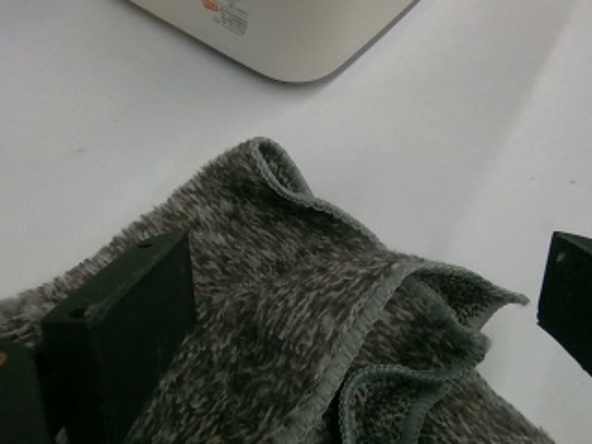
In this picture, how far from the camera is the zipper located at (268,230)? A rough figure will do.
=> zipper not visible
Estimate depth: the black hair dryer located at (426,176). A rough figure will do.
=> not found
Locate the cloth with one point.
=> (309,306)
